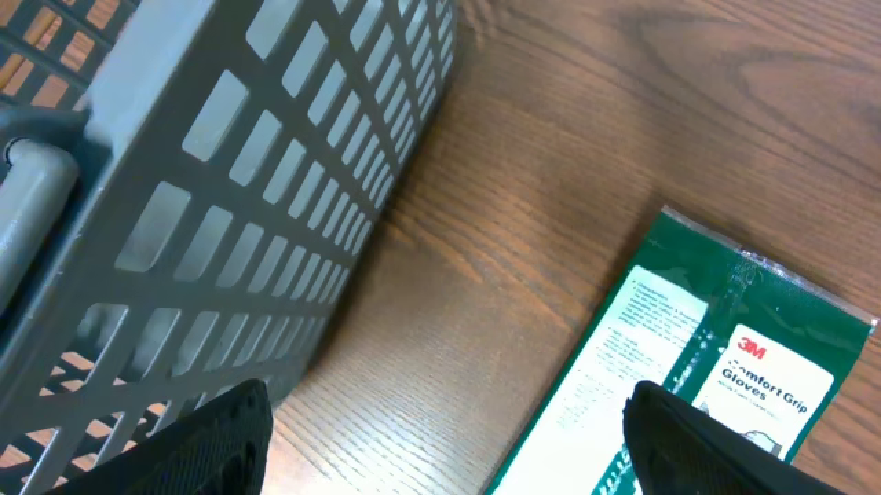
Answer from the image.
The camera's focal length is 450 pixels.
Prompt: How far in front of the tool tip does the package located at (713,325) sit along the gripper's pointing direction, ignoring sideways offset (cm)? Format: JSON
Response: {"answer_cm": 15.9}

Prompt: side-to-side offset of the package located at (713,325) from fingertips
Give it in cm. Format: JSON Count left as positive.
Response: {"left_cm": -17.0}

